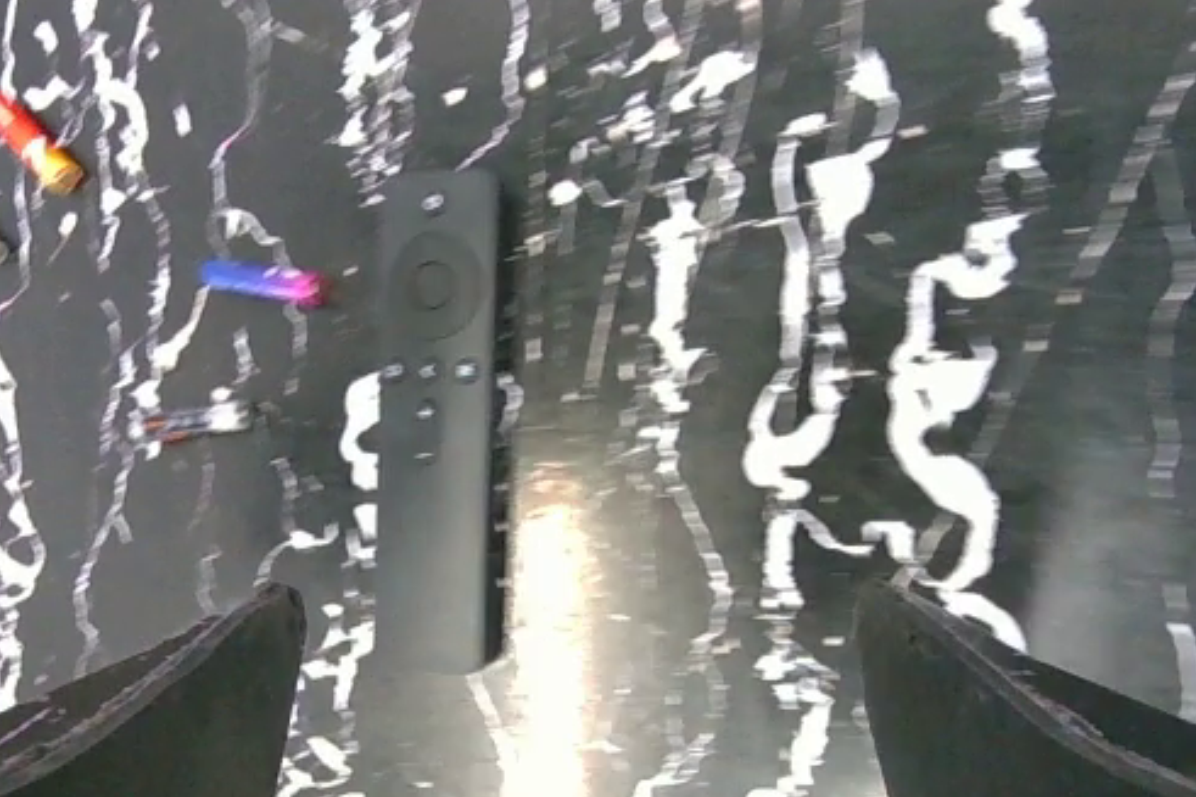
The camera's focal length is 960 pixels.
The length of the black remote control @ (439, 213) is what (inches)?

6

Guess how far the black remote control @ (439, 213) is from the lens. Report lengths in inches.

11

